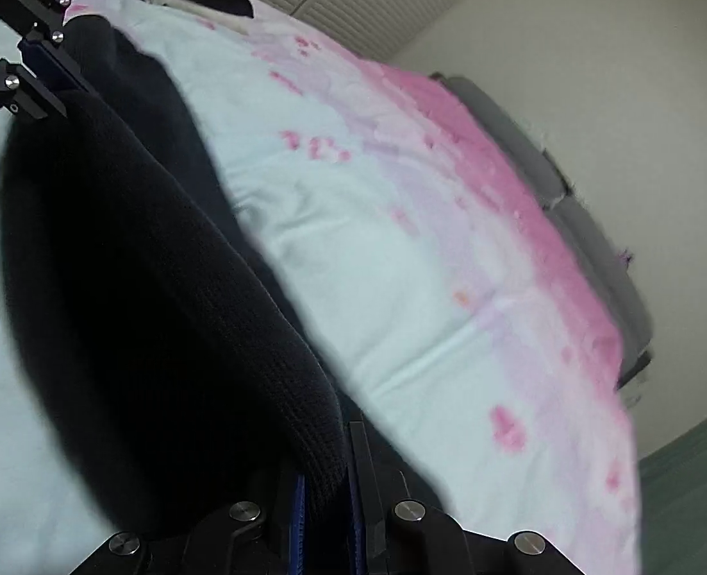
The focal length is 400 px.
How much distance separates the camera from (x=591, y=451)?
19.08 inches

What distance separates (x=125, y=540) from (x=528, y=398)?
1.438 feet

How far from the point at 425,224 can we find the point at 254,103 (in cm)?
24.2

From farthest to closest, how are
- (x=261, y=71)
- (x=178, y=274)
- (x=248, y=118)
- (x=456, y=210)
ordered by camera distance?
(x=456, y=210)
(x=261, y=71)
(x=248, y=118)
(x=178, y=274)

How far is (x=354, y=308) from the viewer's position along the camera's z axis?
0.287 m

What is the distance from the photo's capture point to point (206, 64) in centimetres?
38.3

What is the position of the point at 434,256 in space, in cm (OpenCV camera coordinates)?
(8.9, -3.5, 42.3)

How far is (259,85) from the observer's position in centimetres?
42.5

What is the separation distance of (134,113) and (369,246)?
22.6cm

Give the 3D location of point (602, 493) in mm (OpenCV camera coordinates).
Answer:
(381, 292, 440)

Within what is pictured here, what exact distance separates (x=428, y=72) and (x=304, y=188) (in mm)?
2315

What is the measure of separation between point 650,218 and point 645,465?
54.52 inches

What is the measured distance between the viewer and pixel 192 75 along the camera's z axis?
355 millimetres

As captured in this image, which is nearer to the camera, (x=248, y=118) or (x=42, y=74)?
(x=42, y=74)

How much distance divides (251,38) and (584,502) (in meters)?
0.889

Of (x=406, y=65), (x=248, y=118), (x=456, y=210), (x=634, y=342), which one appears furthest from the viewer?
(x=406, y=65)

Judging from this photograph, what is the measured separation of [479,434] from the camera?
300 mm

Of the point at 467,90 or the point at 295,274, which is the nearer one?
the point at 295,274

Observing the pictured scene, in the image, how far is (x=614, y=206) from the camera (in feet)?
6.001

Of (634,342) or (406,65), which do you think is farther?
(406,65)

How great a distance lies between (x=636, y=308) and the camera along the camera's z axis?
5.556ft

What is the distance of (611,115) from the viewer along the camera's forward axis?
175.2cm

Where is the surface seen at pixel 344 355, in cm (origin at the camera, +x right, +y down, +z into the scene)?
(-0.6, 4.4, 25.3)
